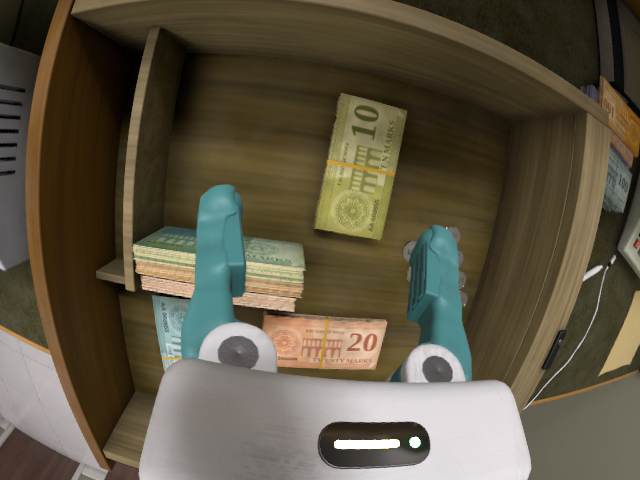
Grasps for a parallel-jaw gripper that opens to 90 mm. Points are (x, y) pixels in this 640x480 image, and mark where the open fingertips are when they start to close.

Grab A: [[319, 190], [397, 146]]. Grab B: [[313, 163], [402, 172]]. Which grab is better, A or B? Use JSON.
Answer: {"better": "B", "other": "too_narrow"}

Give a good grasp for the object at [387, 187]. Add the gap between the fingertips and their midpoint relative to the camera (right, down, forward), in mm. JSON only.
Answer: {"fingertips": [[313, 158], [401, 177]], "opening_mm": 86, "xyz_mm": [37, -67, 271]}

